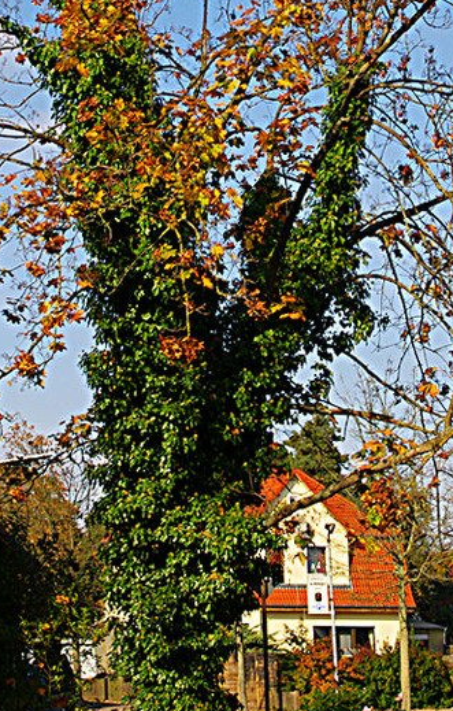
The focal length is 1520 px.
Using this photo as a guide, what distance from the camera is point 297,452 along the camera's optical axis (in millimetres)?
21735

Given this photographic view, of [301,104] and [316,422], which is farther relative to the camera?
[316,422]

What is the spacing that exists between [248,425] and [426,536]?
72.1 ft

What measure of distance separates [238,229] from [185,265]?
2.33 meters

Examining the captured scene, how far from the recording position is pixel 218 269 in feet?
58.5

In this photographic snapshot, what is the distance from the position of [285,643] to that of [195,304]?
3598 cm

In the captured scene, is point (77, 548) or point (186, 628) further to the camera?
point (77, 548)

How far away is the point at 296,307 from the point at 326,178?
165cm

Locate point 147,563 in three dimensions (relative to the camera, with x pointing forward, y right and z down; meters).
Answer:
(18.59, -0.95, 2.48)

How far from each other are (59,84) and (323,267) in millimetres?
4066

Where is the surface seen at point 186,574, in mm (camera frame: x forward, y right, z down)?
(18344, -465, 2578)

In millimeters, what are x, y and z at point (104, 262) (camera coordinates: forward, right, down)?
(19016, -1520, -1164)

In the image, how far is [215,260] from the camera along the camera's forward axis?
17.4 m

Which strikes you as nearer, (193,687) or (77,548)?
(193,687)

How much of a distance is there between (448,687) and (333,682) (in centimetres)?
368

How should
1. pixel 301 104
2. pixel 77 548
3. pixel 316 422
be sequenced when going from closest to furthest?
pixel 301 104 < pixel 316 422 < pixel 77 548

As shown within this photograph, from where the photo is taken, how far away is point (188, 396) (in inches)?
727

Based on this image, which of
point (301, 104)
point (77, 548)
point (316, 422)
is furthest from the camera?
point (77, 548)

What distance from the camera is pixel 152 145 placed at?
1705 centimetres

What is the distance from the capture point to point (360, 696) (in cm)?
4604

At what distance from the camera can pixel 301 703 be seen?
157 feet

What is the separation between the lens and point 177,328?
18667mm

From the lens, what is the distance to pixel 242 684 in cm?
4545
